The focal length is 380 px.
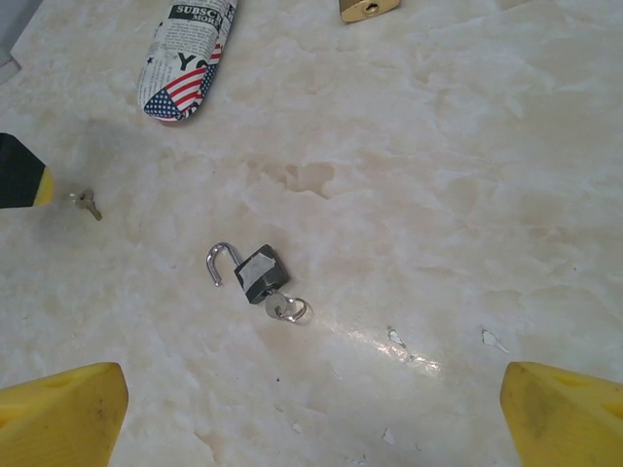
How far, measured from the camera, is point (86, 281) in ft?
1.083

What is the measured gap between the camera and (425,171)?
0.254 metres

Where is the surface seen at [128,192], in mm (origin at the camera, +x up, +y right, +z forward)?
(41, -167, 347)

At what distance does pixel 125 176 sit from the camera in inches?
13.97

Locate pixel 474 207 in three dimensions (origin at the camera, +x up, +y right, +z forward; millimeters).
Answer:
(18, 100, 235)

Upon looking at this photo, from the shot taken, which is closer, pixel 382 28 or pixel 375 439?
pixel 375 439

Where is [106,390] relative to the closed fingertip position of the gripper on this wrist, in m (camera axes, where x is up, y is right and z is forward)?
(0.001, -0.047, -0.008)

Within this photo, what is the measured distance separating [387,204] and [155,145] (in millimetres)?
228

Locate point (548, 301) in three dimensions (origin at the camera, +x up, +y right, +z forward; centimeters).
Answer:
(-3.4, 12.8, 20.6)

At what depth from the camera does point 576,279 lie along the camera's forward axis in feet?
0.670

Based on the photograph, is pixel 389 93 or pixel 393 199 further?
pixel 389 93

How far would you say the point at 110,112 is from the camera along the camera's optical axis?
0.395 meters

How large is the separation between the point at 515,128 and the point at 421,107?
0.064 metres

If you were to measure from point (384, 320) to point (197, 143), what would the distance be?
222 millimetres

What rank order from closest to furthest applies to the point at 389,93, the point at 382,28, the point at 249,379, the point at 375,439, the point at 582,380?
the point at 582,380 < the point at 375,439 < the point at 249,379 < the point at 389,93 < the point at 382,28

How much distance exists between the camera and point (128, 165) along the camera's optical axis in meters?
0.358

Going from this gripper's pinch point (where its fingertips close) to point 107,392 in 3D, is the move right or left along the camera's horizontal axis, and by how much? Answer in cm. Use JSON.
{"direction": "left", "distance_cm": 4.7}

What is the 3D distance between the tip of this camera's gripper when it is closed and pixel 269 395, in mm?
165

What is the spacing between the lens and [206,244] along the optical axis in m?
0.297

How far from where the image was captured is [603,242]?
20.5cm

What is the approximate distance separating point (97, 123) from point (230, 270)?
0.806 ft

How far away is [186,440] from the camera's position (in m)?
0.252

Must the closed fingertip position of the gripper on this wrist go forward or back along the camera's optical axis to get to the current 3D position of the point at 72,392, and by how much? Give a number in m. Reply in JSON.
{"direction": "back", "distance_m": 0.019}

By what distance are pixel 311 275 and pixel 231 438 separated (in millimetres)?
116

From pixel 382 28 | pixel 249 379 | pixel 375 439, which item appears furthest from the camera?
pixel 382 28

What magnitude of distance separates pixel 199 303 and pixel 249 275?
52mm

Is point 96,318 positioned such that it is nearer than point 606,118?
No
